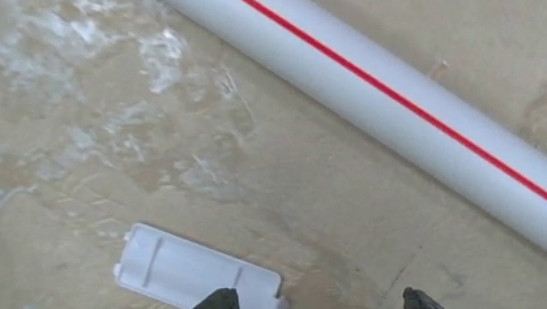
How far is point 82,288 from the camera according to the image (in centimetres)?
20.7

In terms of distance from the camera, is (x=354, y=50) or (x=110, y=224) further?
(x=110, y=224)

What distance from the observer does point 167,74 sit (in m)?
0.20

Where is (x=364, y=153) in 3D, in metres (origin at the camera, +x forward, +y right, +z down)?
(0.195, 0.032, 0.000)

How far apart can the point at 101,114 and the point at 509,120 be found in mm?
141

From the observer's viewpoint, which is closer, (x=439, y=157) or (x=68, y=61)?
(x=439, y=157)

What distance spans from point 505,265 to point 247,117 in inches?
4.09

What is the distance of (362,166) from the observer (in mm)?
195

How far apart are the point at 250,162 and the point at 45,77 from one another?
7.7 centimetres

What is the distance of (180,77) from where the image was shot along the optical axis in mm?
202

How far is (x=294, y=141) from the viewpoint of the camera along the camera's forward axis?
198mm

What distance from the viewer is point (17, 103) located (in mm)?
209

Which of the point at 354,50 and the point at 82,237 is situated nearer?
the point at 354,50

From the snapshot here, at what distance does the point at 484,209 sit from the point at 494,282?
32 millimetres

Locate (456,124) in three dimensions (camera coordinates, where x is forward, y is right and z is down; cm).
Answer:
(16.4, 5.4, -0.9)

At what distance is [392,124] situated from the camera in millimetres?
169

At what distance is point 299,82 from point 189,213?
6.1 cm

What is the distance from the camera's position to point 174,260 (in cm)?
20.2

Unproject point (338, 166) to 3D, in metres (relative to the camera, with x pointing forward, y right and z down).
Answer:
(0.196, 0.023, 0.004)

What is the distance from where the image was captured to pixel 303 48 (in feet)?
0.56

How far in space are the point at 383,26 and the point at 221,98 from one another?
60mm
